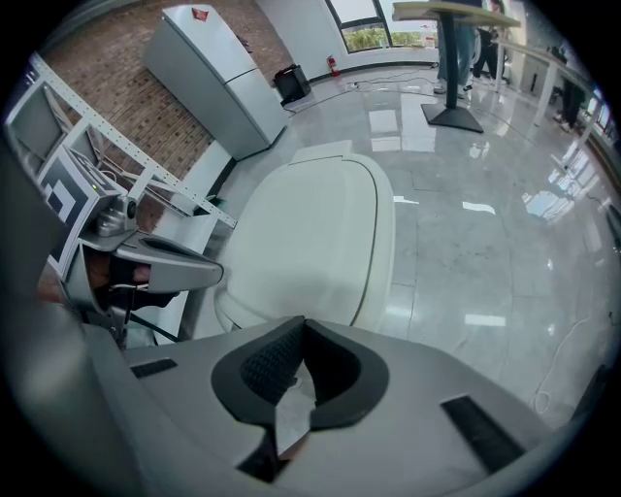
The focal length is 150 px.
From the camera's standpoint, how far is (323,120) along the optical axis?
1065 mm

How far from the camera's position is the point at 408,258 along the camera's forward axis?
1.418 feet

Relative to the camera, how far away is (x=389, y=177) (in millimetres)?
582

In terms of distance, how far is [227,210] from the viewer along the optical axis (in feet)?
3.52

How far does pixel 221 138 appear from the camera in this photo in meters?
1.13

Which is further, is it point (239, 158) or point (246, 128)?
point (239, 158)

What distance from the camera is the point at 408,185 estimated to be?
1.734ft

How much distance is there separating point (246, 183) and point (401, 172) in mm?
1090

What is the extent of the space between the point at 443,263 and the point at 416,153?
57.2 centimetres

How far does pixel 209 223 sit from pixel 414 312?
41.37 inches

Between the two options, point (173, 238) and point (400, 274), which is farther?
point (173, 238)

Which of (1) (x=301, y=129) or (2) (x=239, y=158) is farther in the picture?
(2) (x=239, y=158)

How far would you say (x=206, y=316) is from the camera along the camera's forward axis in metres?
0.73

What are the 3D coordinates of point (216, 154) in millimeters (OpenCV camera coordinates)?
(-955, -971, 1240)

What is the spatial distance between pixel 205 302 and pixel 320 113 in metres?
1.91

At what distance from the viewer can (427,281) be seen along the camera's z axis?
38.1 cm

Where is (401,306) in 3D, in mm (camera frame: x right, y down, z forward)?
(285, 181, 388)

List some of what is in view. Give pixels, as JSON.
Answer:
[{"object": "grey cabinet", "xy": [218, 73]}]
